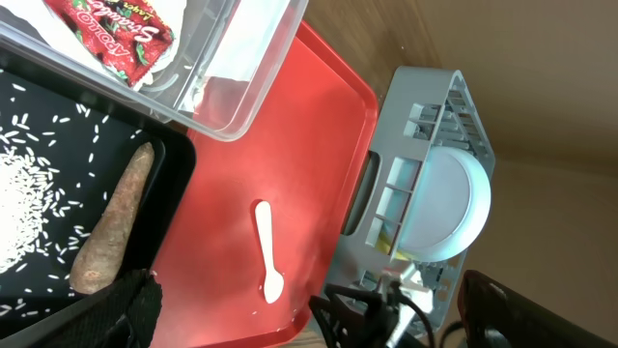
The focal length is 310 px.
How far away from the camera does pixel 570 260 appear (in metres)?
0.81

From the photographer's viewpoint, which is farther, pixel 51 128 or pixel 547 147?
pixel 547 147

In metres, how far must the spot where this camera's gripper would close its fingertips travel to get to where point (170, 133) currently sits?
0.22

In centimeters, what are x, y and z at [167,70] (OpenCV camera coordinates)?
(-12.0, -8.9, 26.4)

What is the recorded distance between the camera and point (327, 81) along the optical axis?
425 mm

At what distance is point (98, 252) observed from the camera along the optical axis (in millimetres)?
238

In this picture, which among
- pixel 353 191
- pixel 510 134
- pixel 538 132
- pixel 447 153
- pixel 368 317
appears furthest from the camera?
pixel 510 134

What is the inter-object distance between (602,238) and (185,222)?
0.99 meters

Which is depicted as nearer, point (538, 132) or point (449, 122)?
point (449, 122)

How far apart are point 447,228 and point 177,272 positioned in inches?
13.32

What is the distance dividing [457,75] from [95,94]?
0.49 m

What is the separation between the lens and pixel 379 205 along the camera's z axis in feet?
1.64

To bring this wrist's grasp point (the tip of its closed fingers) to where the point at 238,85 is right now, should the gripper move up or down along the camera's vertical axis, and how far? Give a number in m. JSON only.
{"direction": "up", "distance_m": 0.103}

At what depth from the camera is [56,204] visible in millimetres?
232

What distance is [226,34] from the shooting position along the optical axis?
0.896ft

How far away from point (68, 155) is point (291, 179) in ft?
0.79

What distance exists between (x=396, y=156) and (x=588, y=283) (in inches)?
27.07

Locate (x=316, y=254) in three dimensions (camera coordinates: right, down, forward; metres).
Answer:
(0.010, 0.125, 0.492)

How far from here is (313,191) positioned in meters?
0.45

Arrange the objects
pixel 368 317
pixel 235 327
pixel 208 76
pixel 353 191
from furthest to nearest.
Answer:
1. pixel 353 191
2. pixel 235 327
3. pixel 368 317
4. pixel 208 76

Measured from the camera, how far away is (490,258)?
2.991 feet

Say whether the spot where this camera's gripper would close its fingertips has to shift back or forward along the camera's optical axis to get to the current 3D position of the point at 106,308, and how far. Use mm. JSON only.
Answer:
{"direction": "back", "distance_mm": 23}

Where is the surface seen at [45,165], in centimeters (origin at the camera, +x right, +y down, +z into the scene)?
(-19.0, -0.7, 22.3)

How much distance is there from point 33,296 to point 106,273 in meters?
0.05

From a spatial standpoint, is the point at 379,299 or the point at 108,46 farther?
the point at 379,299

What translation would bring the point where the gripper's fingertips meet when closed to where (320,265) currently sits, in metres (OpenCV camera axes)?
(0.017, 0.110, 0.403)

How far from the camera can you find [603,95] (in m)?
0.57
